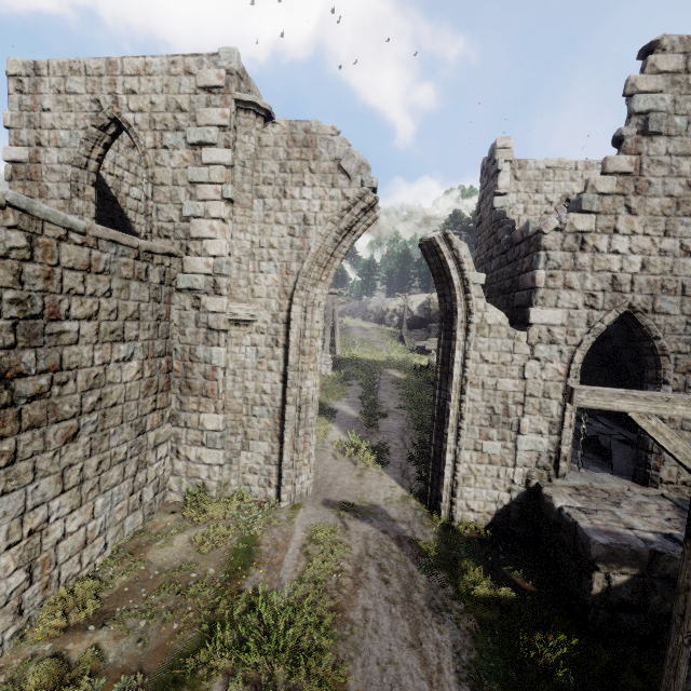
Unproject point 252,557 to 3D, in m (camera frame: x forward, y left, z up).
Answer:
(6.97, 1.88, -4.28)

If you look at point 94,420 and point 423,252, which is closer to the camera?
point 94,420

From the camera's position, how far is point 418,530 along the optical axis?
7867mm

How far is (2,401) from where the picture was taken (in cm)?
479

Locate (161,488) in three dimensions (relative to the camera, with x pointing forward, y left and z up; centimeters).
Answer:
(840, 447, -348)

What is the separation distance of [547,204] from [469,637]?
1346 centimetres

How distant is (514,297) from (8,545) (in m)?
10.9

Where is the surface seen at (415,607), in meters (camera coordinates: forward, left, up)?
(5.99, -1.21, -4.54)

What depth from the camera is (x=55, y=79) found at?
8.44 m

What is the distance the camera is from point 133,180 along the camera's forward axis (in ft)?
40.5

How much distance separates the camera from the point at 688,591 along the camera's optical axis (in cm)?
341

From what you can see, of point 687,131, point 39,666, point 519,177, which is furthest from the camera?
point 519,177

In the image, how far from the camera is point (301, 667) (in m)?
4.69

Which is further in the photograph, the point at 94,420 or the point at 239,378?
the point at 239,378

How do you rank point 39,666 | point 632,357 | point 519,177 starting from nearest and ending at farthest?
1. point 39,666
2. point 632,357
3. point 519,177

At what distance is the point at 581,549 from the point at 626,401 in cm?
434

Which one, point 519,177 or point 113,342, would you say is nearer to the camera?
point 113,342

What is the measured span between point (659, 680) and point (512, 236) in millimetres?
9343

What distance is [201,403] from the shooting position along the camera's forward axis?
8.44 meters

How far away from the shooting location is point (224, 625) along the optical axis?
5555 millimetres

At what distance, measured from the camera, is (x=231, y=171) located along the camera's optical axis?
8047 mm

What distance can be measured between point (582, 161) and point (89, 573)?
718 inches

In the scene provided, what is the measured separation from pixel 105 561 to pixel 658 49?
603 inches
